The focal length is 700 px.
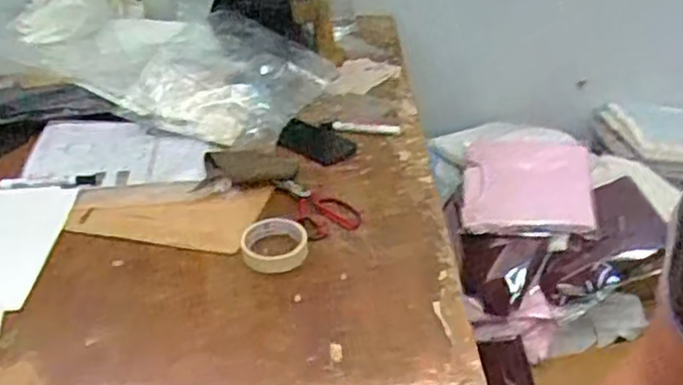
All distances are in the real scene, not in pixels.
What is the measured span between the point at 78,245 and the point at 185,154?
9.73 inches

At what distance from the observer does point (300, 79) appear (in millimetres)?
1284

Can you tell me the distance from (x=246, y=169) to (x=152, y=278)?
0.786 feet

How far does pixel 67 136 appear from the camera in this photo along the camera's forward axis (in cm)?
117.2

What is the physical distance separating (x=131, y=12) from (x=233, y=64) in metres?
0.402

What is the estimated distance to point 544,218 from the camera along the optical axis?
145.2 centimetres

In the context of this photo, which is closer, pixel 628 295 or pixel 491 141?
pixel 628 295

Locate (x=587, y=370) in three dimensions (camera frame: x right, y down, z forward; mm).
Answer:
(482, 349, 1371)

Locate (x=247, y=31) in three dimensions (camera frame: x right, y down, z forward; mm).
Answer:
(-176, -300, 1296)

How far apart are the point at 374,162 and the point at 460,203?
425 millimetres

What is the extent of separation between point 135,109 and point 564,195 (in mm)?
903

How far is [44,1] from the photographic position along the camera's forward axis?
4.765ft

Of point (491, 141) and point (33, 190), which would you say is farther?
point (491, 141)

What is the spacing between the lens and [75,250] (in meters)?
0.944

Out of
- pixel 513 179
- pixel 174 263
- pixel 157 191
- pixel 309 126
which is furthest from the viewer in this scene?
pixel 513 179

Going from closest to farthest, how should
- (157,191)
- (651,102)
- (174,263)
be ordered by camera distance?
(174,263) < (157,191) < (651,102)

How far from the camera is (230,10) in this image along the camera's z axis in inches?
51.41

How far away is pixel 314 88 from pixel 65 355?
26.99 inches

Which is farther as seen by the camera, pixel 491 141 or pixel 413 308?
pixel 491 141

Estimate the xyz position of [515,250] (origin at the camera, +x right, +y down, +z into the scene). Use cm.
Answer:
(35.6, 11.7, 142.4)

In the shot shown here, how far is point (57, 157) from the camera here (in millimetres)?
1126

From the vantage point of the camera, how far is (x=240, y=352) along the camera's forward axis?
0.798 meters

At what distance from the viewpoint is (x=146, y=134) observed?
1.179 meters
